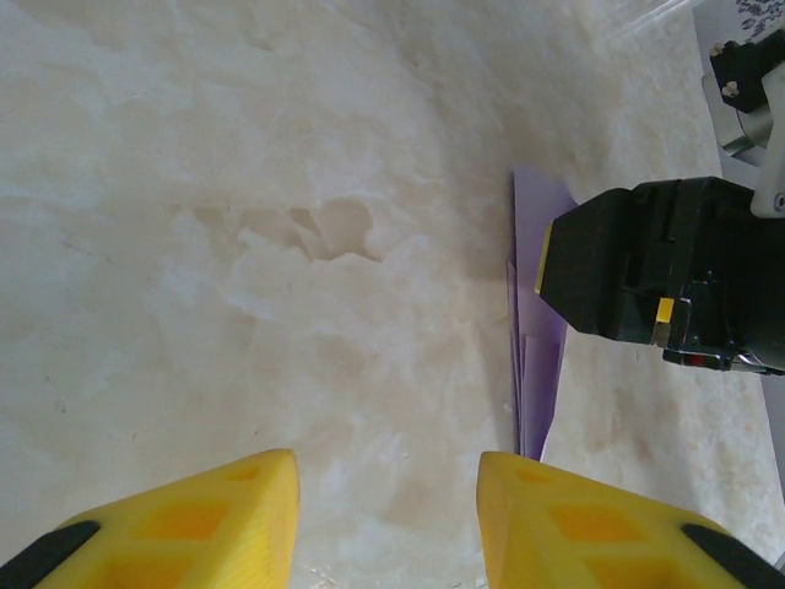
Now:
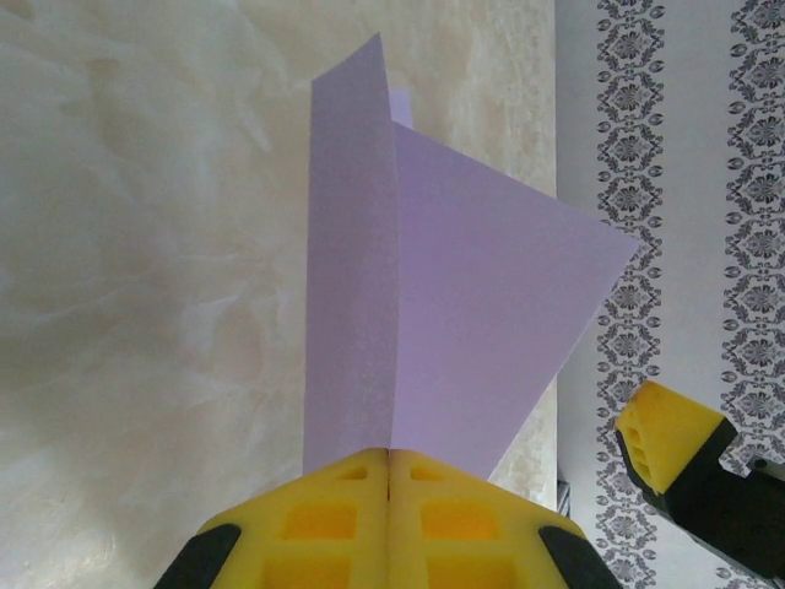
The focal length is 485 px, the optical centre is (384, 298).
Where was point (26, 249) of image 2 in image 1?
[417, 151]
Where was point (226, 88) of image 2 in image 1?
[481, 98]
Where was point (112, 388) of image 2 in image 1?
[445, 221]
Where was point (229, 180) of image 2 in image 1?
[486, 142]
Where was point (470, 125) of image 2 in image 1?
[628, 139]
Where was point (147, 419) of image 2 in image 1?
[458, 243]
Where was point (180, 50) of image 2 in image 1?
[463, 80]
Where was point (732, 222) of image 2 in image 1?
out of view
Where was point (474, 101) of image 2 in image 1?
[629, 123]
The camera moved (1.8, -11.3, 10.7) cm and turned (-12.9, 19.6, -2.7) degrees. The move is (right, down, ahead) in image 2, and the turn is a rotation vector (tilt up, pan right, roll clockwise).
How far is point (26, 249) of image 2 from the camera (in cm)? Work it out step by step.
In image 1: (417, 151)
Lens distortion: small
Corrected for the turn = (417, 151) rotated by (12.9, -19.6, 2.7) degrees = (252, 9)
Disparity in y = 9 - 249 = -240 px
Pixels from centre = 9 - 298 = -289 px
Depth = (focal length * move down - pixels from centre * move ahead) / disparity = (485 * (-11.3) - (-289) * 10.7) / (-240) = (-5480.5 - (-3092.3)) / (-240) = -2388.2 / (-240) = 10.0 cm
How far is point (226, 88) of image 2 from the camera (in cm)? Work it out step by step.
In image 1: (481, 98)
Lens distortion: small
Corrected for the turn = (481, 98) rotated by (12.9, -19.6, 2.7) degrees = (328, -41)
Disparity in y = -41 - 88 = -129 px
Pixels from centre = -41 - 298 = -339 px
Depth = (focal length * move down - pixels from centre * move ahead) / disparity = (485 * (-11.3) - (-339) * 10.7) / (-129) = (-5480.5 - (-3627.3)) / (-129) = -1853.2 / (-129) = 14.4 cm
